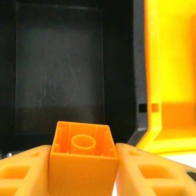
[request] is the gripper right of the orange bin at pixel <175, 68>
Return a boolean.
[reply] false
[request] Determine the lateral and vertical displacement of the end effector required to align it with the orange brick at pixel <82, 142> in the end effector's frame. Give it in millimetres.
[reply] left: 0 mm, up: 5 mm
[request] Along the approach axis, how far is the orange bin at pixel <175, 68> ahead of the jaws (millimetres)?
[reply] 144 mm
